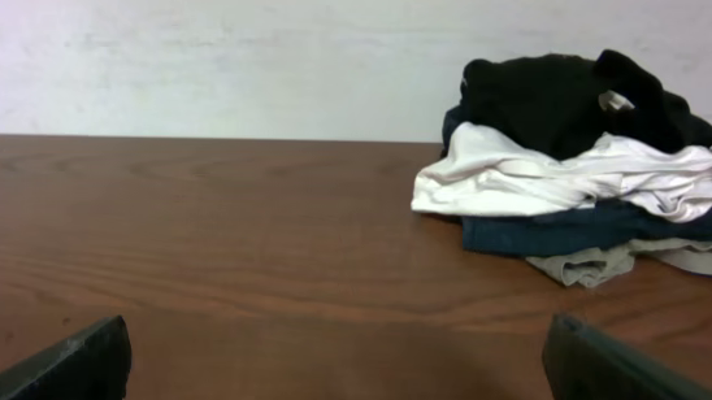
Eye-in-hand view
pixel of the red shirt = No red shirt visible.
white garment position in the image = (x=546, y=178)
